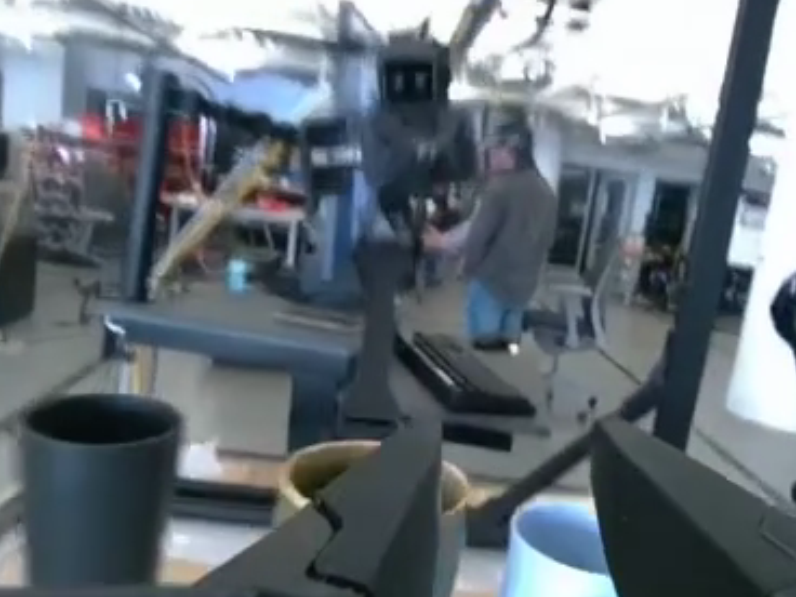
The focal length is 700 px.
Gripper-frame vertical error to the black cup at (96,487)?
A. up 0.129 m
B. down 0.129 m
B
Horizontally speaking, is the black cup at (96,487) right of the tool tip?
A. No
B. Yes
A
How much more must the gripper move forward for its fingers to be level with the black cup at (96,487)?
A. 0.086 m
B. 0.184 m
B
